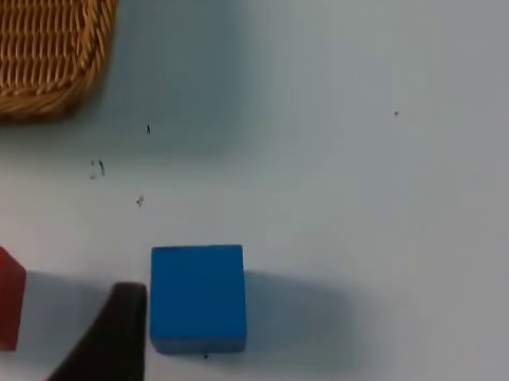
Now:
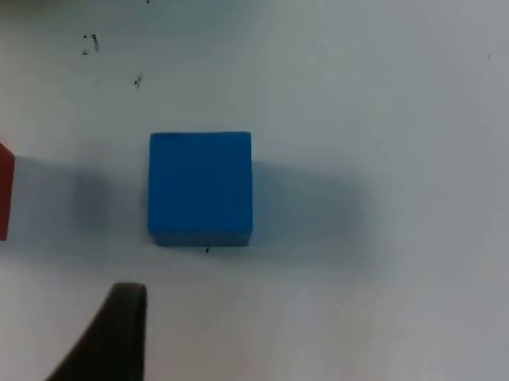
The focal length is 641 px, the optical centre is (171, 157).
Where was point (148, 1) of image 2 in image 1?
[149, 132]
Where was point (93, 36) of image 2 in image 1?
[100, 162]
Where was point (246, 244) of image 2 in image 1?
[242, 350]
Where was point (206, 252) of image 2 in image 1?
[205, 359]
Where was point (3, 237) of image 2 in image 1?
[13, 348]
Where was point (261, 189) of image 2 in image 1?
[254, 299]
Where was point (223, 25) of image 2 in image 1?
[214, 152]
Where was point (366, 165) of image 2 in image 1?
[349, 275]
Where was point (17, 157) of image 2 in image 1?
[28, 272]
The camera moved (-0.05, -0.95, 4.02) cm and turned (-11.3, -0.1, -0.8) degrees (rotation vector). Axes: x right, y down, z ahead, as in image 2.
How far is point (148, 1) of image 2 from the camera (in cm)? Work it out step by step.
Match in image 1: (149, 132)
Lens distortion: small
Corrected for the turn = (149, 132) rotated by (11.3, 0.1, 0.8) degrees = (151, 2)
Shift in x = 151 - 148 = 3 px, too small to triangulate
Estimated depth ≈ 39.8 cm
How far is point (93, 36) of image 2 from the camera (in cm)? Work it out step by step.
Match in image 1: (100, 162)
Lens distortion: small
Corrected for the turn = (100, 162) rotated by (11.3, 0.1, 0.8) degrees = (101, 33)
Shift in x = 101 - 93 = 8 px, too small to triangulate
Estimated depth ≈ 39.3 cm
